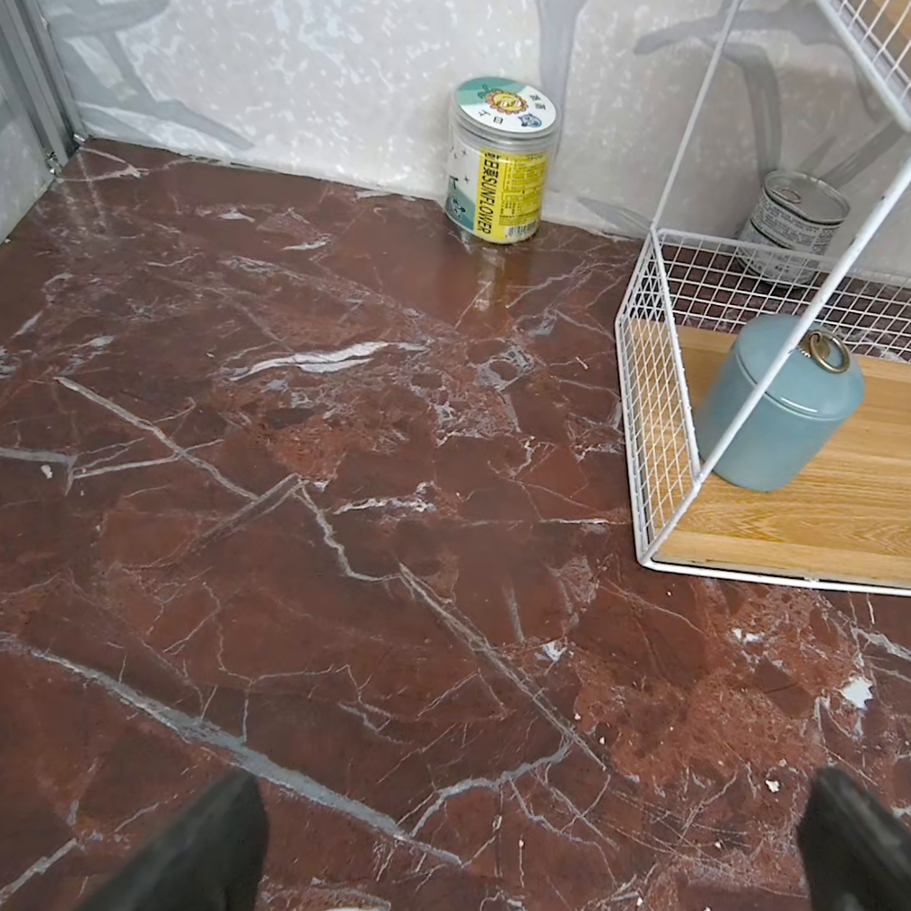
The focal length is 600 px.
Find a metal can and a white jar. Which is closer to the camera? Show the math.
Metal can: pixel (801, 210), depth ≈ 50.2 cm
White jar: pixel (502, 113), depth ≈ 44.1 cm
Comparison: 44.1 < 50.2
Closer to the camera: white jar
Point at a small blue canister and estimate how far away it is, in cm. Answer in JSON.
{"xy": [813, 398], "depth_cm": 32.3}
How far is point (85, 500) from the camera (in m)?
0.313
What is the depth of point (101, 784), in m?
0.249
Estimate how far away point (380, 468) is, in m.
0.357
